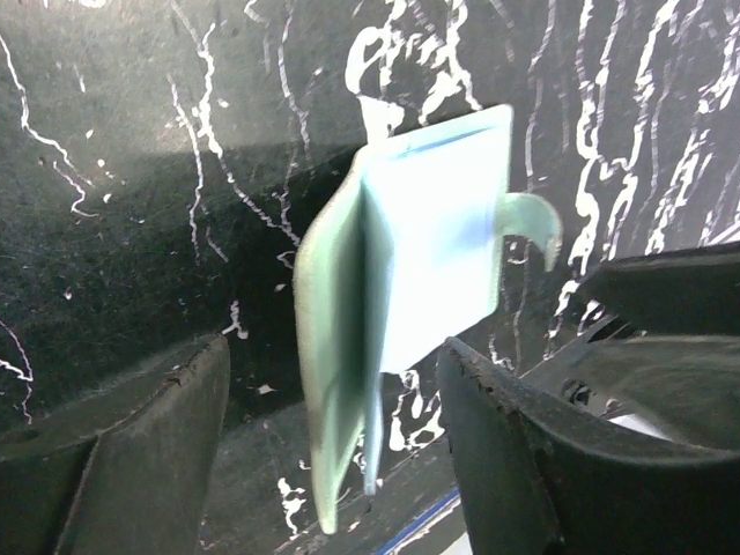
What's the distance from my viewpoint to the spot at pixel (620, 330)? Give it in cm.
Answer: approx. 37.4 cm
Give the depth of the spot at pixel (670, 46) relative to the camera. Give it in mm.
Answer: approx. 284 mm
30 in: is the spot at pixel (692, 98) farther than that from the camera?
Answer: no
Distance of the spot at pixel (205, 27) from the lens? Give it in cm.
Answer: approx. 12.9 cm
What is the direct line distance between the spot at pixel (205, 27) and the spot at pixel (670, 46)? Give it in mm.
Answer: approx. 266 mm
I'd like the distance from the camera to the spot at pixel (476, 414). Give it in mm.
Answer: approx. 107 mm
